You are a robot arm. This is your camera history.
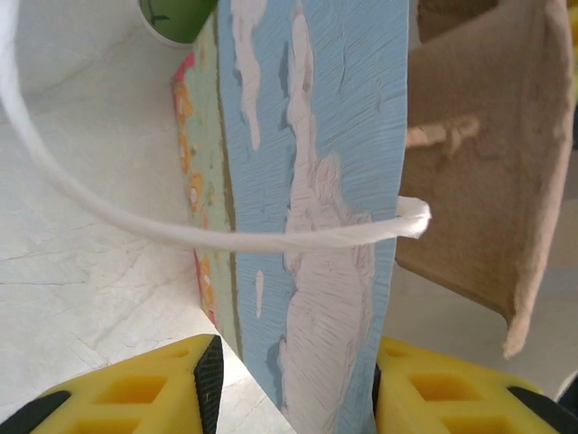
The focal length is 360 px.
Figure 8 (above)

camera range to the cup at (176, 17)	27.4 cm.
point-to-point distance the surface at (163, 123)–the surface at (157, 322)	17.2 cm.
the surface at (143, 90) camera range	30.5 cm.
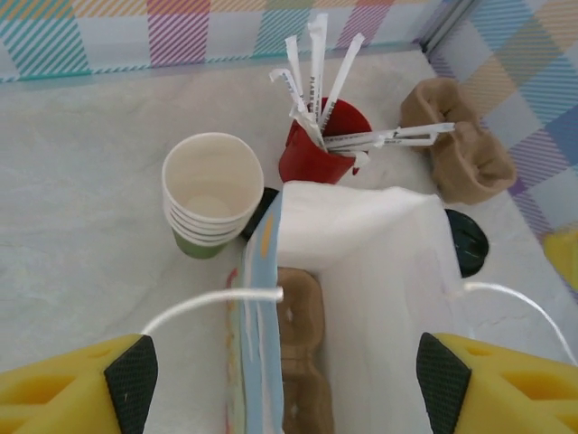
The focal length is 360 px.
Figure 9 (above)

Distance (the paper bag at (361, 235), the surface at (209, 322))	22.4 cm.
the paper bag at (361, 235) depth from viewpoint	31.2 cm.
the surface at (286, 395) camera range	41.1 cm.
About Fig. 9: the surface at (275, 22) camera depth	57.6 cm.
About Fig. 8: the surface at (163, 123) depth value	31.2 cm.
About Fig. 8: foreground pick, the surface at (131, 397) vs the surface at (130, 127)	The surface at (131, 397).
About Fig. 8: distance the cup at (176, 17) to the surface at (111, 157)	12.2 cm.
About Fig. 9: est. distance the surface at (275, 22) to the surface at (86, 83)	30.8 cm.
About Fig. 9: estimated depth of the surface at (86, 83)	50.8 cm.
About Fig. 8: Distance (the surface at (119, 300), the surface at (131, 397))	24.0 cm.
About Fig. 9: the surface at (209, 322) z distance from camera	42.7 cm.
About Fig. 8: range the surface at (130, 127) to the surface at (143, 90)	3.6 cm.
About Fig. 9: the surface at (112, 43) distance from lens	49.5 cm.
